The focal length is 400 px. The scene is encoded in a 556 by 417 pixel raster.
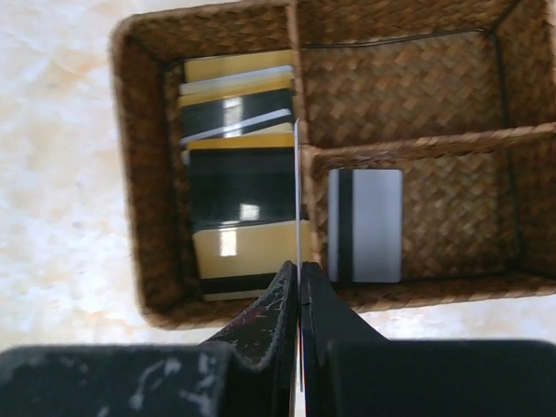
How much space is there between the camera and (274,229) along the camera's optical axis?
0.299 meters

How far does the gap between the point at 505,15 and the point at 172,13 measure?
22.5cm

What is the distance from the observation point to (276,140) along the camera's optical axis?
0.300 meters

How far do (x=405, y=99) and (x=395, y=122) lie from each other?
0.78 inches

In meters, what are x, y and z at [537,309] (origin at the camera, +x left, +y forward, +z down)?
(-0.201, 0.292, 0.078)

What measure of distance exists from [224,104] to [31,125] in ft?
0.530

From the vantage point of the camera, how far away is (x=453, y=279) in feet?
0.955

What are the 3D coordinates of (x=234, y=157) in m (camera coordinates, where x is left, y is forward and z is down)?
(0.031, 0.304, -0.038)

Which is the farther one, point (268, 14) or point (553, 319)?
point (553, 319)

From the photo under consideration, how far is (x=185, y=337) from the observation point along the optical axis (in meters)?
0.325

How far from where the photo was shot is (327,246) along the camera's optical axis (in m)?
0.306

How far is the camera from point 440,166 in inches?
11.77

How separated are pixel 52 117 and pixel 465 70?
0.327 m

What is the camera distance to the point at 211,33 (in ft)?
0.906

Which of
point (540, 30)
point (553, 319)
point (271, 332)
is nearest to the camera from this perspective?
point (271, 332)

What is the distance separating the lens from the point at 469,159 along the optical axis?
29.6 cm

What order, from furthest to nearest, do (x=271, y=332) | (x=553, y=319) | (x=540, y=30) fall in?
(x=553, y=319)
(x=540, y=30)
(x=271, y=332)

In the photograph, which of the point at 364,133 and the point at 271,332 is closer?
the point at 271,332

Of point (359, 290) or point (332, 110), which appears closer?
point (359, 290)

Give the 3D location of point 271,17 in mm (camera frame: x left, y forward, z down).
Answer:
(4, 259, -122)

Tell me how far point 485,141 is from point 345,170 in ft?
0.340

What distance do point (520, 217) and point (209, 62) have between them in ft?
0.857

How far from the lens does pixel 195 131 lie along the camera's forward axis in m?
0.309
